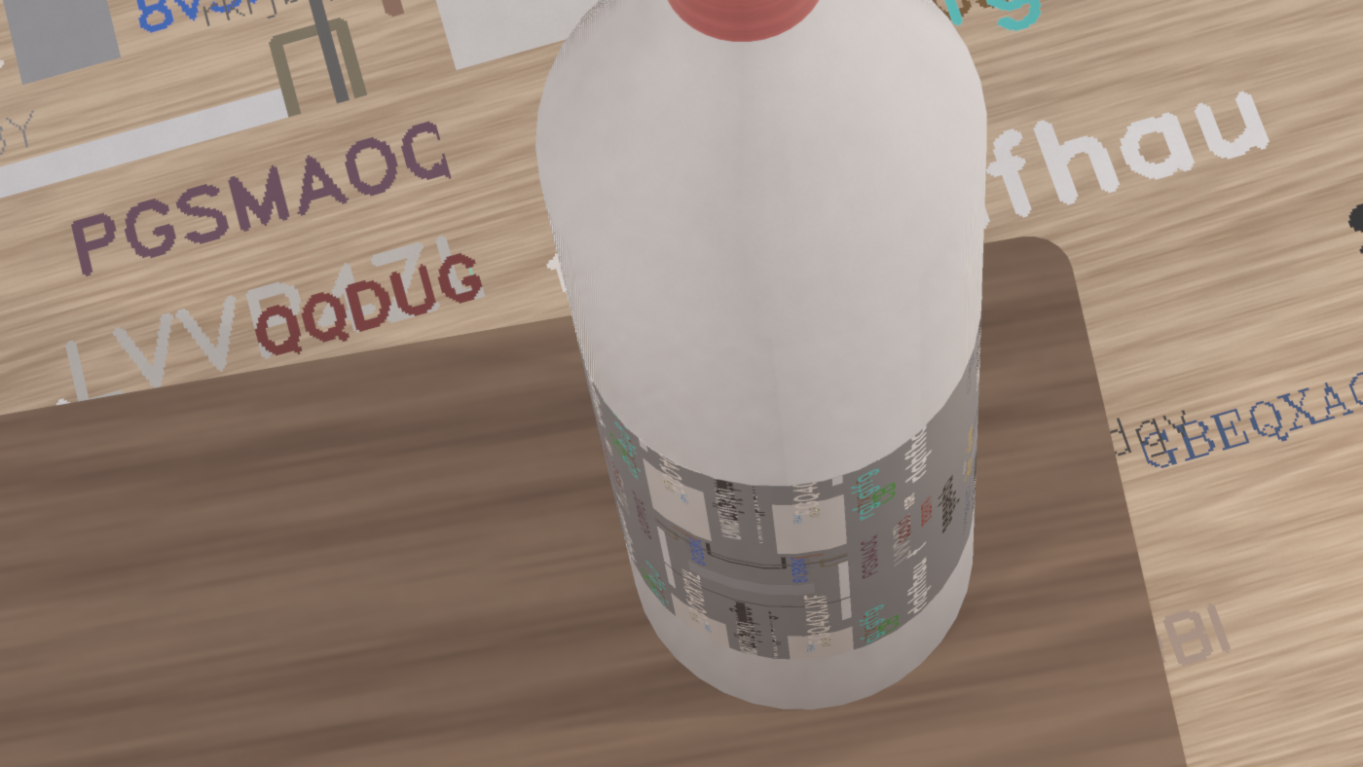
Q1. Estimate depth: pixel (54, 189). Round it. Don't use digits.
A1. ninety-three centimetres

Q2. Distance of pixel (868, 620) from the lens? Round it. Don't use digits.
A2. eighty centimetres

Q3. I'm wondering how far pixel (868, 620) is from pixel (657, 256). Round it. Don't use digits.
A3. nineteen centimetres

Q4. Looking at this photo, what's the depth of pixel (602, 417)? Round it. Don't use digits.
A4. seventy-four centimetres

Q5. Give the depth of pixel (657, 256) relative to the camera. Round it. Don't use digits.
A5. sixty-four centimetres

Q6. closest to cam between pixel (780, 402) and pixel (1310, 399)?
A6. pixel (780, 402)

